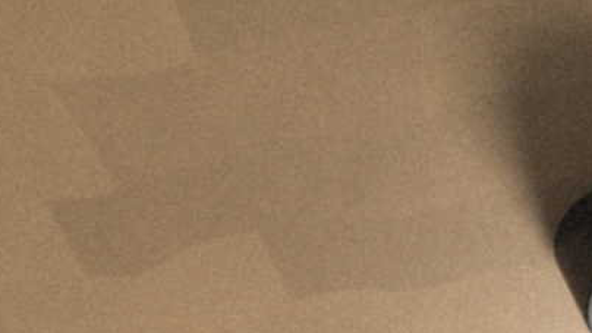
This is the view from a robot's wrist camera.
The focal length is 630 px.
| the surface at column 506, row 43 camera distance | 19 cm |
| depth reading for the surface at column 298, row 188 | 22 cm |
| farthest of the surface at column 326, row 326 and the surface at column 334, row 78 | The surface at column 326, row 326 |
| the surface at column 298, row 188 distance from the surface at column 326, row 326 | 6 cm |
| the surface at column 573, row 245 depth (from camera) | 20 cm |
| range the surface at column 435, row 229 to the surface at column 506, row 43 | 7 cm |
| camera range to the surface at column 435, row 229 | 22 cm |
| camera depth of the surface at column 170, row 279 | 24 cm |
